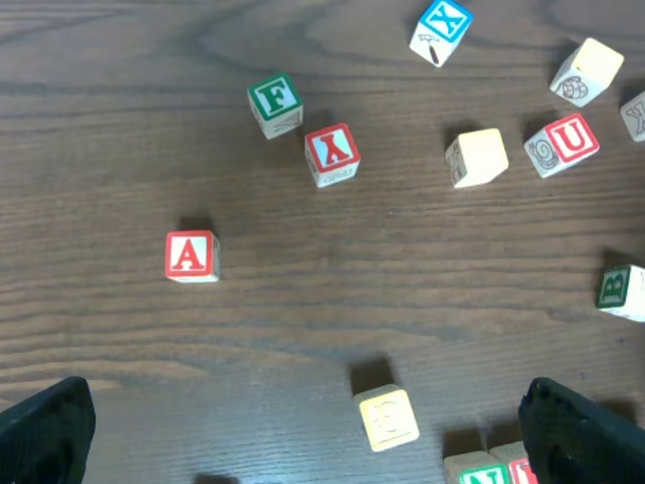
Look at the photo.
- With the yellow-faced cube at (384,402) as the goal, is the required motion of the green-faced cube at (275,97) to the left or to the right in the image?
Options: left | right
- right
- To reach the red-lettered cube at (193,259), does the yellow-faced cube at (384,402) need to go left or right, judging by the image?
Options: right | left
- left
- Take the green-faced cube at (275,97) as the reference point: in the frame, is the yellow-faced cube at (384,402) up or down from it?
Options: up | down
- down
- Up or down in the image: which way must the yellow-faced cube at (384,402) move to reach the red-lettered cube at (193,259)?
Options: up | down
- up
